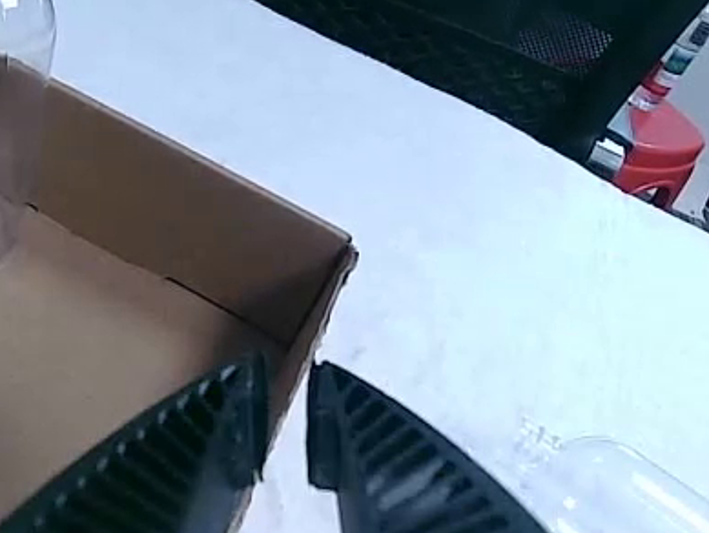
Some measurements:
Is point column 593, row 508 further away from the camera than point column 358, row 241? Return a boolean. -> false
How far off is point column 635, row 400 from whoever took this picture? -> It's 0.338 m away.
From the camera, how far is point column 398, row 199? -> I'd estimate 0.375 m.
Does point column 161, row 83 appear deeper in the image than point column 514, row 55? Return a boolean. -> false
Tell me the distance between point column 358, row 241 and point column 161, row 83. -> About 0.119 m, straight-line.
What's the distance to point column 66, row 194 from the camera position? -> Estimated at 0.268 m.
